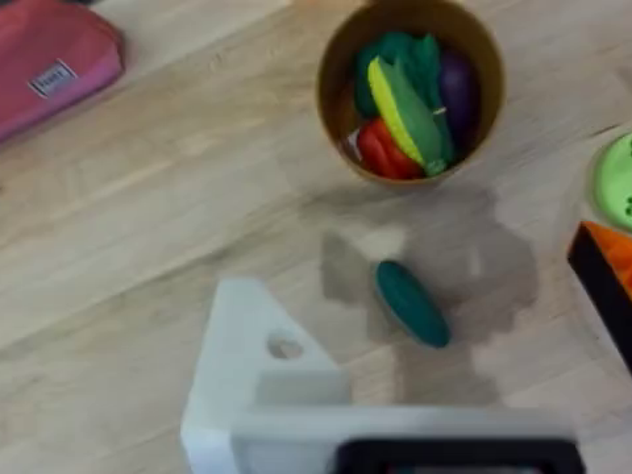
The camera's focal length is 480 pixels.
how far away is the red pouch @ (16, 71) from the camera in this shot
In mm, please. 424 mm
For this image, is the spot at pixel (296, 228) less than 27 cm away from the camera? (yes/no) No
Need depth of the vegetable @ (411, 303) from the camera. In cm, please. 40.6 cm
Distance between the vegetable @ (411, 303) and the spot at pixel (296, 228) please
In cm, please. 13.2 cm
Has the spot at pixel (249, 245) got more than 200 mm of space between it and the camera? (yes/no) Yes
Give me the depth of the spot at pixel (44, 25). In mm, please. 418 mm
